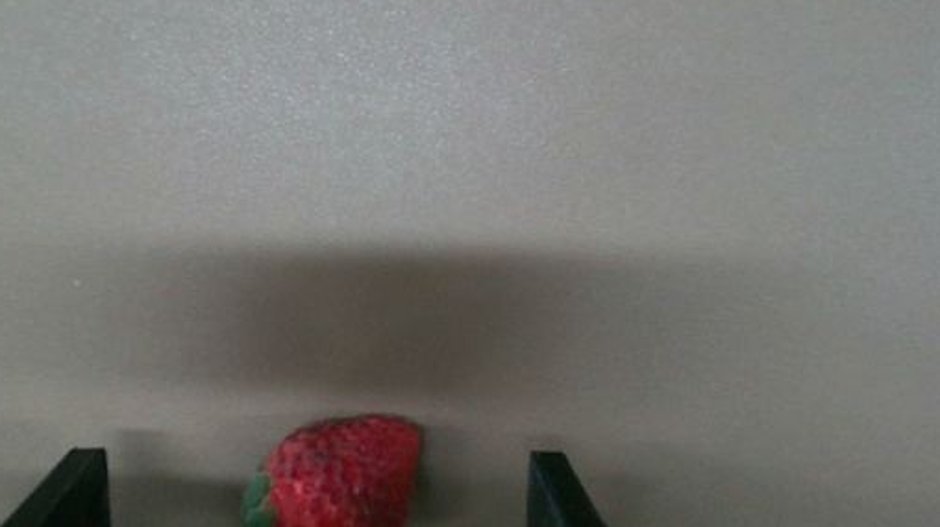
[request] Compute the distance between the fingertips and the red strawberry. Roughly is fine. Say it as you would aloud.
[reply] Twenty-five millimetres
